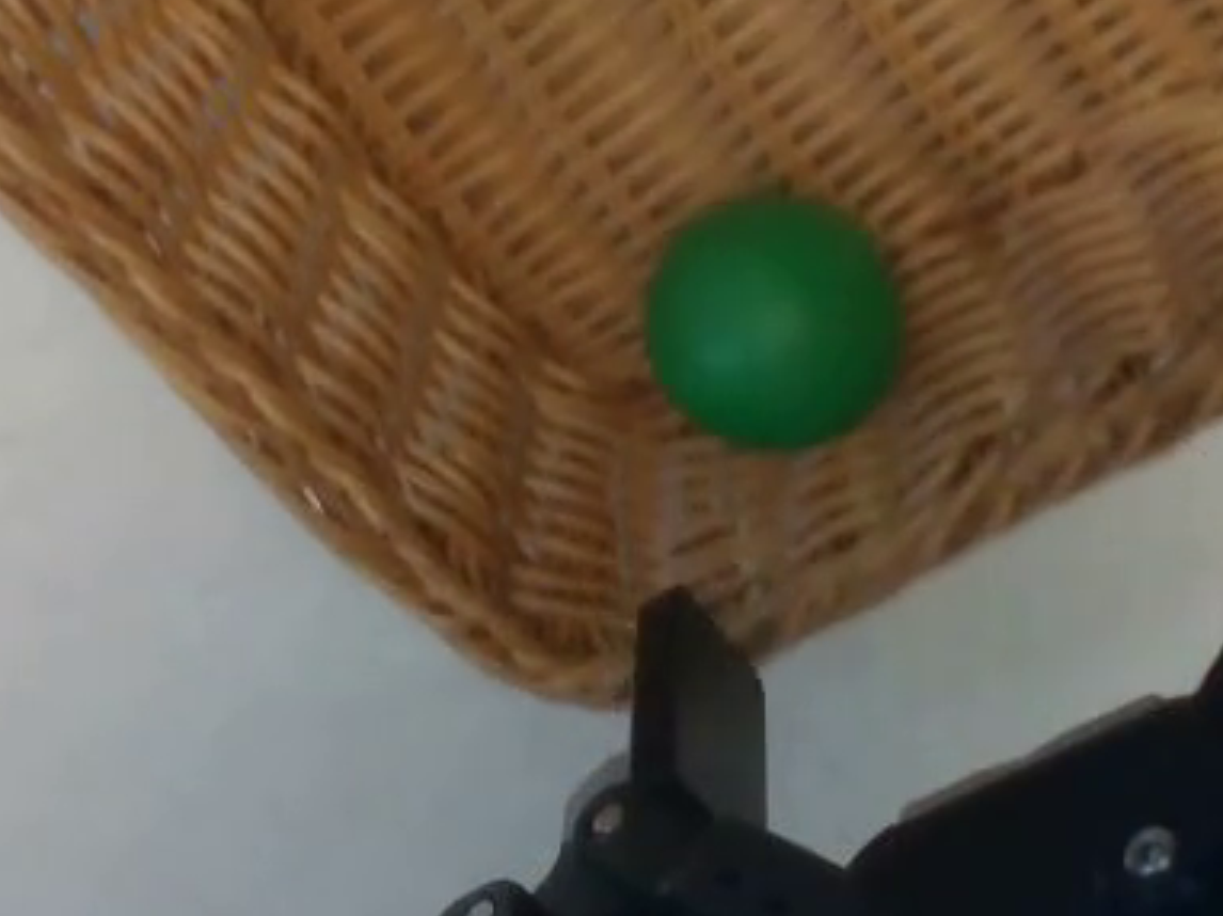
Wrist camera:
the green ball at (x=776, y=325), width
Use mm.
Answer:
42 mm
